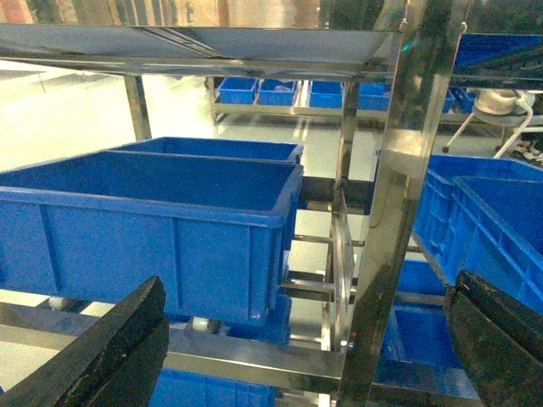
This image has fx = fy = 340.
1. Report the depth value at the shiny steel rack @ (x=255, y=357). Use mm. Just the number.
442
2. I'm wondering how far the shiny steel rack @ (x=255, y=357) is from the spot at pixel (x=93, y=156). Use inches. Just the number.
23
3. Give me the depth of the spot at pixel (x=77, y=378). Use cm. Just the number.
6
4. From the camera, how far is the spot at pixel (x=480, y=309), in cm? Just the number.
9
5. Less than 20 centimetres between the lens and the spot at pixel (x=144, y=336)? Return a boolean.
True
